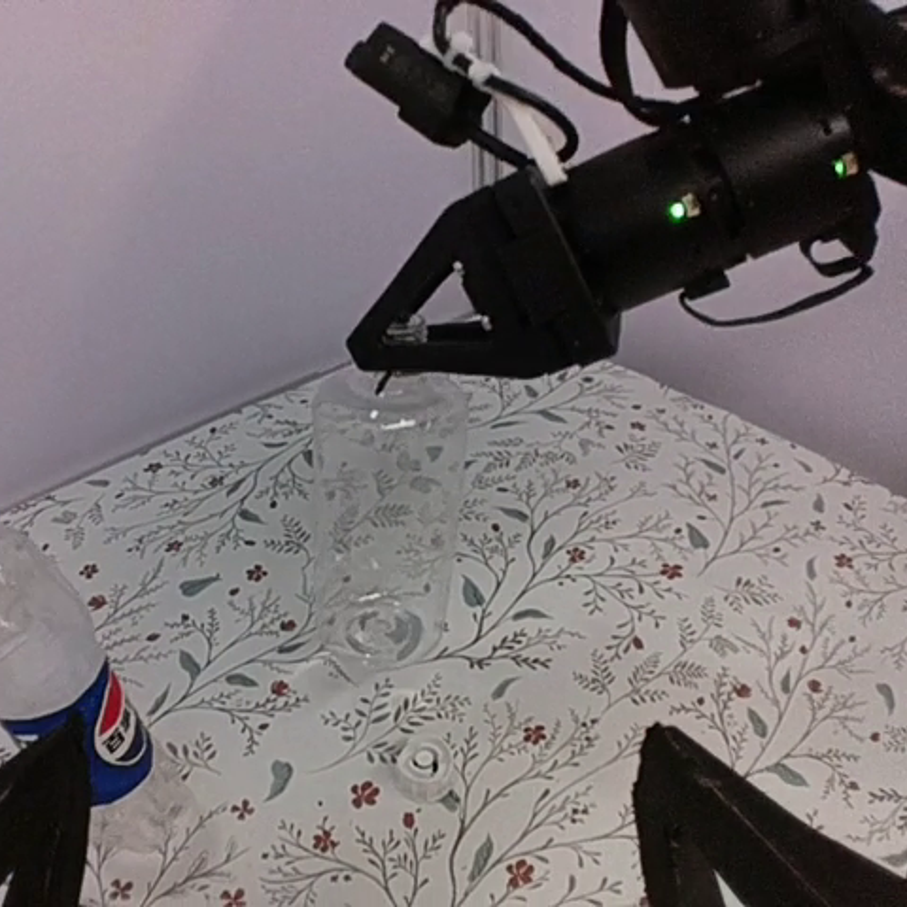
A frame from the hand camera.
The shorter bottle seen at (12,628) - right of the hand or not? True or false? false
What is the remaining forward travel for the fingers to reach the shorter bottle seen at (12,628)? 88 millimeters along the approach axis.
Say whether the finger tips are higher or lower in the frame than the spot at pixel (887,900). The finger tips are higher in the frame.
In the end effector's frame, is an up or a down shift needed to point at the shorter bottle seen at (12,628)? Move the gripper down.
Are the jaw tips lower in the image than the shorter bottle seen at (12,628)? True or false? True.
